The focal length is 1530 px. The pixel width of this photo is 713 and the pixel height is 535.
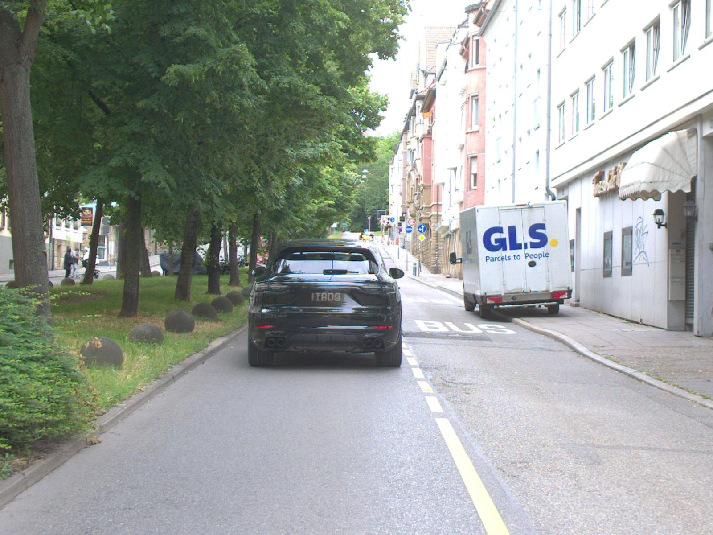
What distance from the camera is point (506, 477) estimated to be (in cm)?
1037

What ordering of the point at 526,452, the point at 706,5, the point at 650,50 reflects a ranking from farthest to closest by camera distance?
1. the point at 650,50
2. the point at 706,5
3. the point at 526,452

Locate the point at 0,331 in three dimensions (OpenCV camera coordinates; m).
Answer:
(-2.37, 0.42, 10.18)

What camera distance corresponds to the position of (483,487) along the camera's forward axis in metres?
9.84

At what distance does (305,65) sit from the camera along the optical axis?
2745 centimetres

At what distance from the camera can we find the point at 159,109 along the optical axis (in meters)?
24.7

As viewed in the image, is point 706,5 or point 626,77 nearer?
point 706,5

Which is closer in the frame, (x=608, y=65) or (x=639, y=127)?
(x=639, y=127)

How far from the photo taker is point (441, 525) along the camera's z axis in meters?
8.38

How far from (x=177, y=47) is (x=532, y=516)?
52.9 feet

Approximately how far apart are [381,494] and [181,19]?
16.3 metres

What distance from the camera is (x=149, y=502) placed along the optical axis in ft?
29.9

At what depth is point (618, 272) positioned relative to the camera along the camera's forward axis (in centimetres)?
3787

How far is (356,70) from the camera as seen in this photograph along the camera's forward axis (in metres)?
28.6

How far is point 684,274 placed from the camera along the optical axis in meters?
29.9

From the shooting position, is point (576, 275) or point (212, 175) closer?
point (212, 175)

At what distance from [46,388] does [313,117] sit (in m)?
17.8

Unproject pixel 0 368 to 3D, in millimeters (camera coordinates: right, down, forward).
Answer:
(-2249, 636, 9683)

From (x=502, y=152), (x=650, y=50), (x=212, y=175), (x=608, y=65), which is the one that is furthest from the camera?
(x=502, y=152)

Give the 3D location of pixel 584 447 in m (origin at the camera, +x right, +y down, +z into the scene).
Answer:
(1.85, 1.45, 12.35)

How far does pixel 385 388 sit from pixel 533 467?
6474 millimetres

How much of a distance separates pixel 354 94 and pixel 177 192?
18.4 feet

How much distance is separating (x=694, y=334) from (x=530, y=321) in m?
9.15
